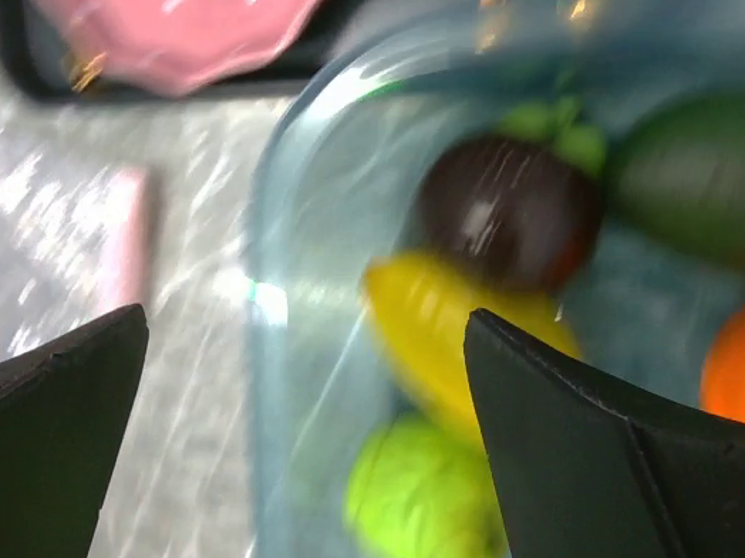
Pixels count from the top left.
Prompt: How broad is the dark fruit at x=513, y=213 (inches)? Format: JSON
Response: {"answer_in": 2.4}

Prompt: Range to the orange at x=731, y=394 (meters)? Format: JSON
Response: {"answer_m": 0.176}

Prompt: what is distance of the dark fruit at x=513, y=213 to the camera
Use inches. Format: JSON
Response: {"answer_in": 7.2}

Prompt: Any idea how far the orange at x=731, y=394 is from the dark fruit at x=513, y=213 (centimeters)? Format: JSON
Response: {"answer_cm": 8.9}

